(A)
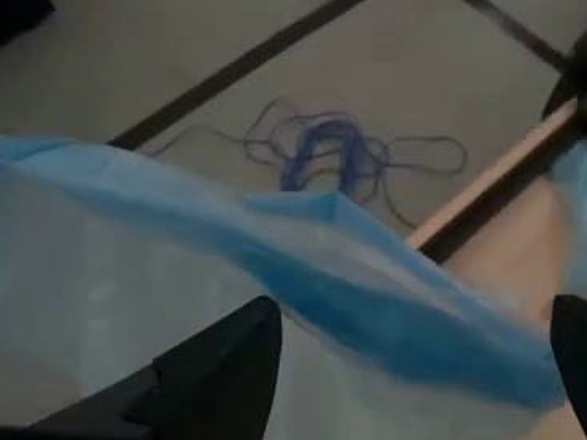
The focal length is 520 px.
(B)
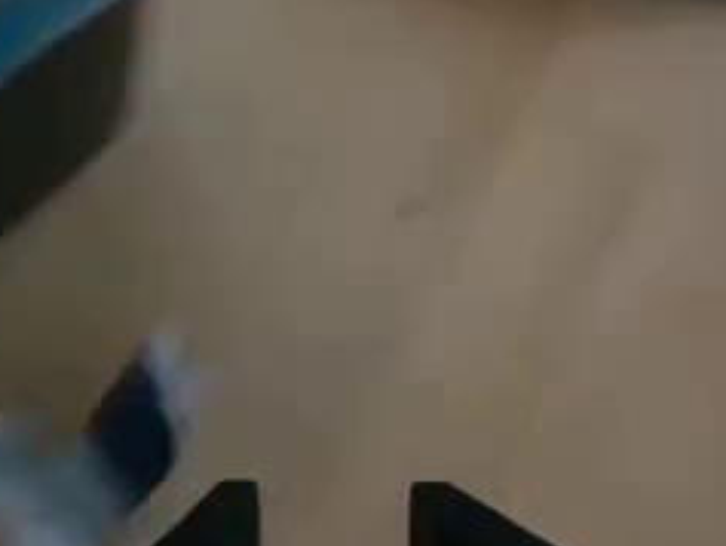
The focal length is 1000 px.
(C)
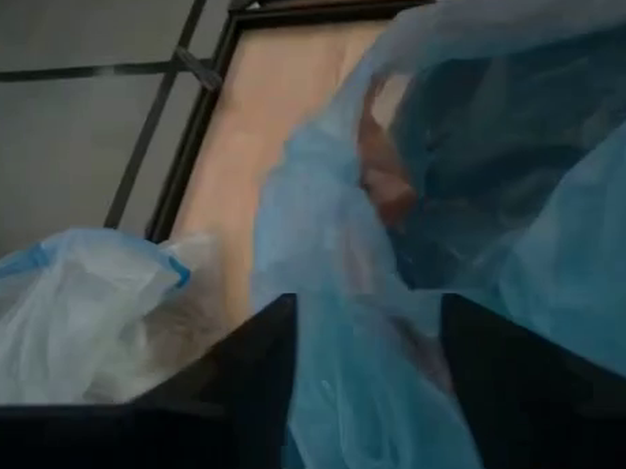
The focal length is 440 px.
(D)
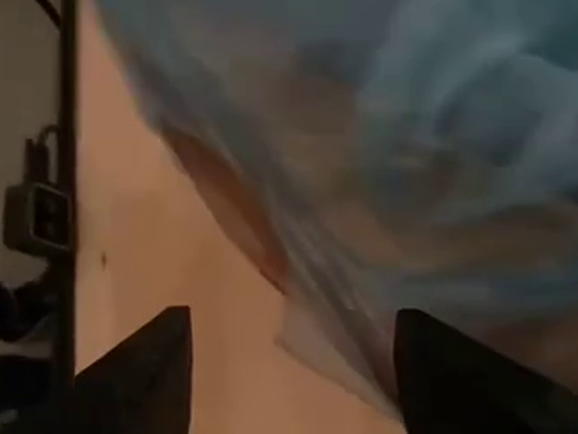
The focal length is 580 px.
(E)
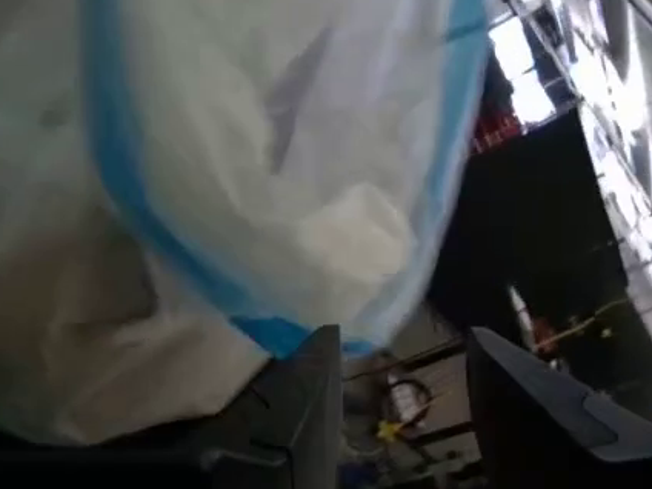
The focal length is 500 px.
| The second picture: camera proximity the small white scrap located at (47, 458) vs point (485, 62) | the small white scrap located at (47, 458) |
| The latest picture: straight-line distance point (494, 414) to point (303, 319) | 6 cm |
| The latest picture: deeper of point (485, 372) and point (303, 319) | point (303, 319) |
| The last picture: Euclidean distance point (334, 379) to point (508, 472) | 3 cm |
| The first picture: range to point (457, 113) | 146 cm |
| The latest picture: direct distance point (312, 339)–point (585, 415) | 5 cm |
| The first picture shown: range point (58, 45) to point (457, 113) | 123 cm |
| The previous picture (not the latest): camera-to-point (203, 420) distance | 42 cm |
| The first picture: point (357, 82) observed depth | 155 cm |
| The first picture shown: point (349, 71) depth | 157 cm |
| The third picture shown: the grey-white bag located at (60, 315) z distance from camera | 38 cm |
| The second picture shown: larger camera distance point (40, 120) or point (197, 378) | point (197, 378) |
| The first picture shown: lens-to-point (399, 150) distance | 143 cm |
